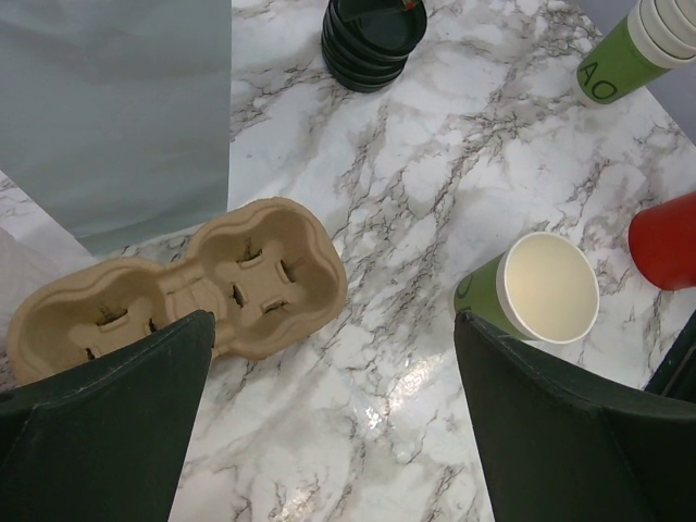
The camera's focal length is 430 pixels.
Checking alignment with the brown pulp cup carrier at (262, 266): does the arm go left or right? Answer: Left.
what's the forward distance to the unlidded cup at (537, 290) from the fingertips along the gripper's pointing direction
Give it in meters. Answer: 0.116m.
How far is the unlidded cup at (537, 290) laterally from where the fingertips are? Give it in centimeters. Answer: 15.2cm to the right.
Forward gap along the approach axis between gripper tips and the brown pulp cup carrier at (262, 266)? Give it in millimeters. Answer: 141mm.
